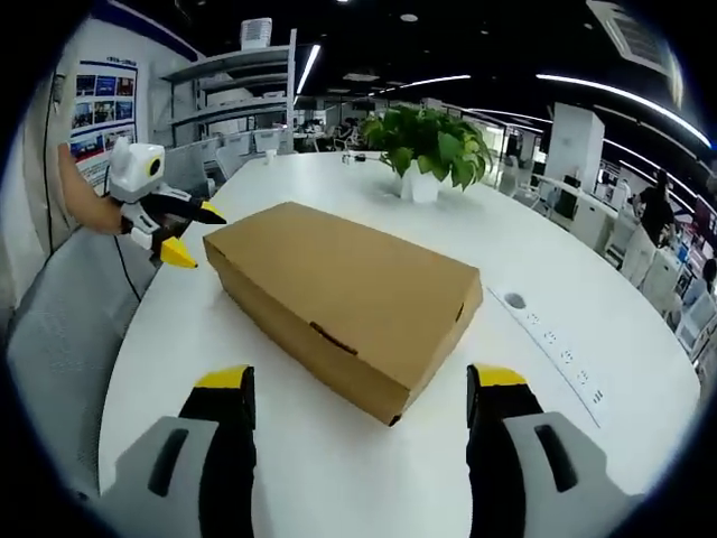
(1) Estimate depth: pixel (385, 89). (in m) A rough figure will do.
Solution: 5.3
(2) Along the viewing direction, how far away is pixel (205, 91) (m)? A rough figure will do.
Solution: 2.3
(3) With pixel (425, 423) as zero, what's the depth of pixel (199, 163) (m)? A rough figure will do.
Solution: 1.5
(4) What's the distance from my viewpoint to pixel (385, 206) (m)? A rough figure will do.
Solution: 0.6
